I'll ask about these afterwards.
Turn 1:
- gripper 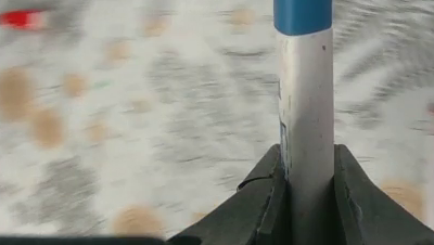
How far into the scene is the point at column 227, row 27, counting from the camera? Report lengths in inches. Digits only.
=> 11.8
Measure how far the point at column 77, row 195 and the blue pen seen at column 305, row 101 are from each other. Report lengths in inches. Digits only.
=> 11.4
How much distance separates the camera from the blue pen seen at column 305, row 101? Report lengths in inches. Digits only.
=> 3.8
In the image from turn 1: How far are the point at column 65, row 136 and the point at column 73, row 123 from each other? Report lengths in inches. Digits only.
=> 0.5
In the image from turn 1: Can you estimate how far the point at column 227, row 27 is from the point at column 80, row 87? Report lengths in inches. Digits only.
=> 4.7
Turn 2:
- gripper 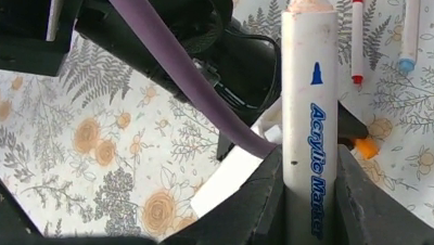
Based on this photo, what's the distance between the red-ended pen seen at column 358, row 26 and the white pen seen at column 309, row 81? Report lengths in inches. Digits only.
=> 11.9
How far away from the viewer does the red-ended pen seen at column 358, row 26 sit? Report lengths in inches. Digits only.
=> 14.8
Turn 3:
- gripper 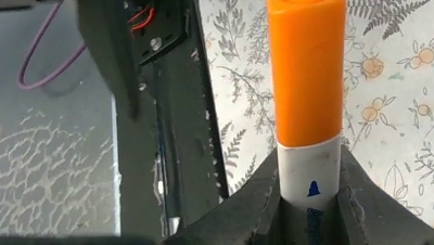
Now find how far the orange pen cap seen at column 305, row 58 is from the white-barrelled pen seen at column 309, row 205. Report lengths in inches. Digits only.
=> 1.5
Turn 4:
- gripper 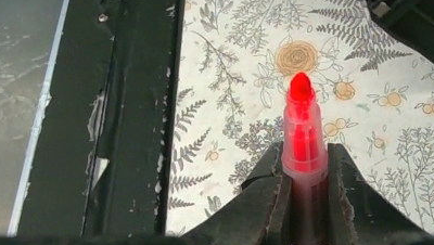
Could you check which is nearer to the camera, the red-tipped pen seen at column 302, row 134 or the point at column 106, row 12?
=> red-tipped pen seen at column 302, row 134
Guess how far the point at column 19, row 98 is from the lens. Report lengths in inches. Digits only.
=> 19.7
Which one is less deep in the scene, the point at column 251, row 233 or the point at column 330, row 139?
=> point at column 251, row 233
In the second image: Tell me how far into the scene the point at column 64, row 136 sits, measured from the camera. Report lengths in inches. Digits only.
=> 23.1
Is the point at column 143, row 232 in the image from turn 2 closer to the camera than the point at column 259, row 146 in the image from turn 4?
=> No.
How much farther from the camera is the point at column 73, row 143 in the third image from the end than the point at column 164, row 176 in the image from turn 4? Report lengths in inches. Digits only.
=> 6.1
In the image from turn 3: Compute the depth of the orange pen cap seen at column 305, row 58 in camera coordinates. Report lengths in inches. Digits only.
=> 3.4
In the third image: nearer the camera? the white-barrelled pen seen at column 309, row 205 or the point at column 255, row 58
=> white-barrelled pen seen at column 309, row 205
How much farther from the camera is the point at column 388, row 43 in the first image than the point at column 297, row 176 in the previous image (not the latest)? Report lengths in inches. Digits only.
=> 5.9
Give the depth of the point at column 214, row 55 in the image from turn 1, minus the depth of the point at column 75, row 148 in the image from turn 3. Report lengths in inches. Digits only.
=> -10.7
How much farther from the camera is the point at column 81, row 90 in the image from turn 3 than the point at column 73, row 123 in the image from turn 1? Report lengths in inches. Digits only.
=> 10.0
